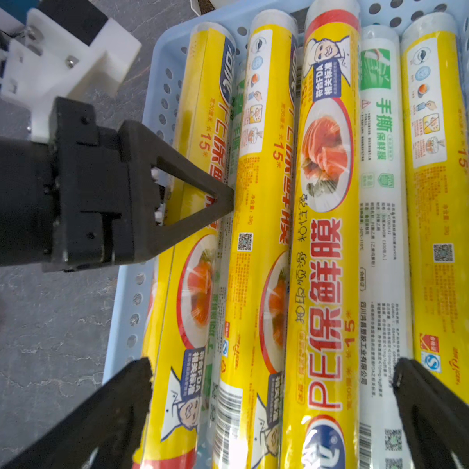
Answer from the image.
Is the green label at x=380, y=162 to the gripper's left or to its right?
right
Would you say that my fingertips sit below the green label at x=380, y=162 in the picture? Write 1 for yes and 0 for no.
1
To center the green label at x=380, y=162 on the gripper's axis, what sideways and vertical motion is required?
right by 7.4 cm, then up by 4.6 cm
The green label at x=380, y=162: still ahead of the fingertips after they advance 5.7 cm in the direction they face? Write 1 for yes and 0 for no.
1
